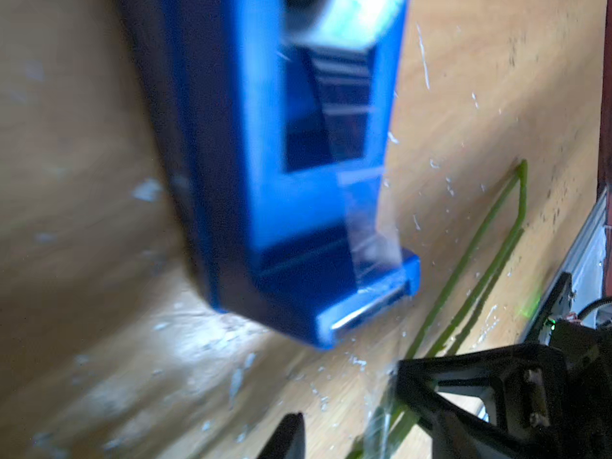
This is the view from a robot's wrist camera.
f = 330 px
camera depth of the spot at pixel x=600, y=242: 19.2 in
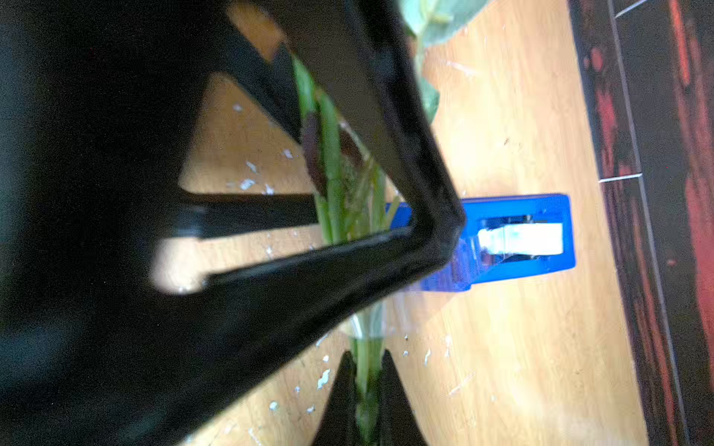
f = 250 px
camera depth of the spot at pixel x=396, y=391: 2.9 in
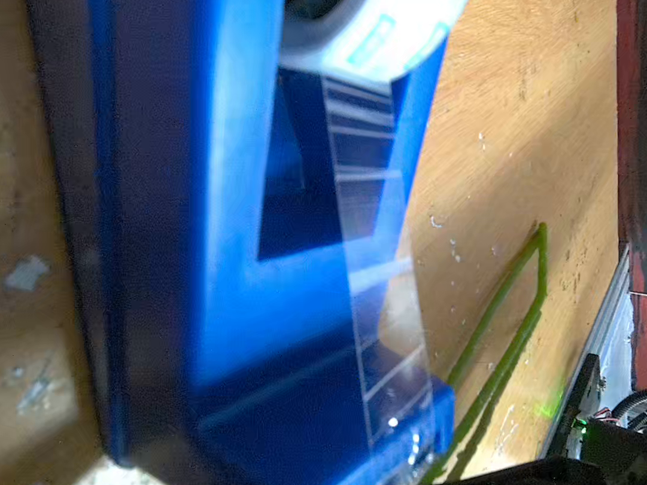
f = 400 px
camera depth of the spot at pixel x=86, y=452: 3.7 in
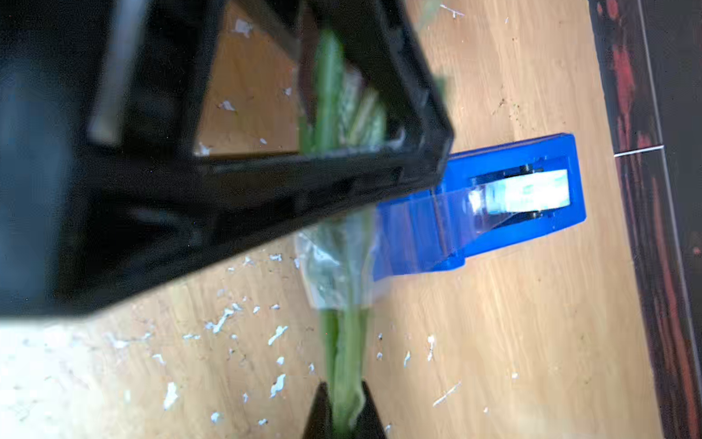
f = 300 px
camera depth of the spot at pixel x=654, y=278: 17.6 in
